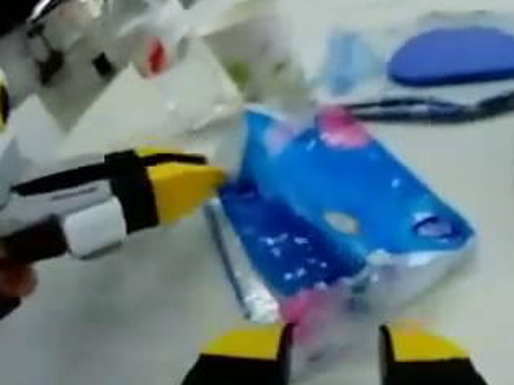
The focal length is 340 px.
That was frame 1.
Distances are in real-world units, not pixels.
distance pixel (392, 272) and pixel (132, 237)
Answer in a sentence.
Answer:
The direct distance between pixel (392, 272) and pixel (132, 237) works out to 191 mm.
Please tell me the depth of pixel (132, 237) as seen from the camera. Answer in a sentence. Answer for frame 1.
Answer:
The z-distance from the camera to pixel (132, 237) is 248 mm.
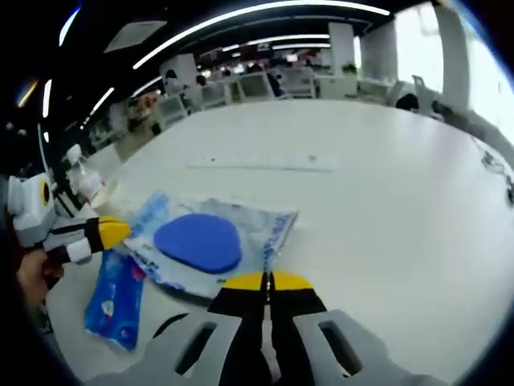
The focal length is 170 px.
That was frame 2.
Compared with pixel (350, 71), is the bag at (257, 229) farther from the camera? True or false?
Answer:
false
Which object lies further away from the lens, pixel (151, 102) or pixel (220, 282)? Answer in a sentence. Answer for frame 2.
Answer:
In terms of distance to the camera, between pixel (151, 102) and pixel (220, 282) the larger belongs to pixel (151, 102).
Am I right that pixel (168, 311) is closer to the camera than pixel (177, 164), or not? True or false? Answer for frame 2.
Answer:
true
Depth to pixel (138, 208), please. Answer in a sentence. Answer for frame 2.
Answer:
The distance between the lens and pixel (138, 208) is 263 mm.
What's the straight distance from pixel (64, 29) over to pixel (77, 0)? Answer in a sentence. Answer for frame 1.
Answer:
The straight-line distance between pixel (64, 29) and pixel (77, 0) is 446 mm.
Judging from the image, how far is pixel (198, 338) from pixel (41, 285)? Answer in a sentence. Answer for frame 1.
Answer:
The distance of pixel (198, 338) from pixel (41, 285) is about 207 mm.
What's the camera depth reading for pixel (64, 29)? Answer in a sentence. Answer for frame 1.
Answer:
The distance from the camera to pixel (64, 29) is 4000 mm.
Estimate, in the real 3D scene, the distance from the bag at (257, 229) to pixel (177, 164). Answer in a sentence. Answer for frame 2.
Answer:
The bag at (257, 229) and pixel (177, 164) are 310 mm apart.
